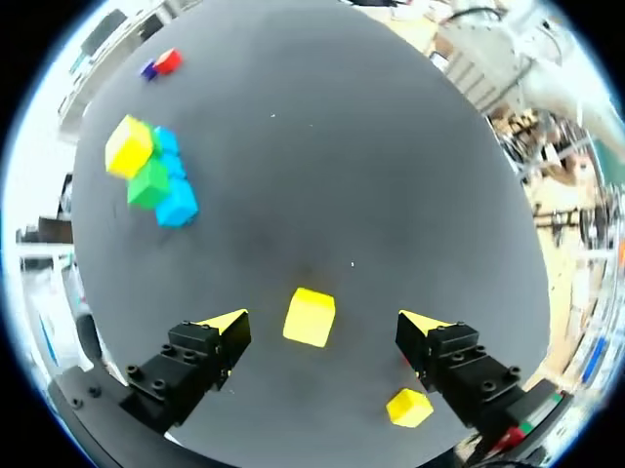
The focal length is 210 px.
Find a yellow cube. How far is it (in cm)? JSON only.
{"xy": [309, 321], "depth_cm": 13.0}
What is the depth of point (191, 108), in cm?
16.8
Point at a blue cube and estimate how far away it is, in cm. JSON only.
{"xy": [177, 210], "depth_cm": 13.9}
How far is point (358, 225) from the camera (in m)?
0.161
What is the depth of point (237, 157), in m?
0.165
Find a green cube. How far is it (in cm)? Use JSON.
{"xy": [148, 189], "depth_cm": 11.0}
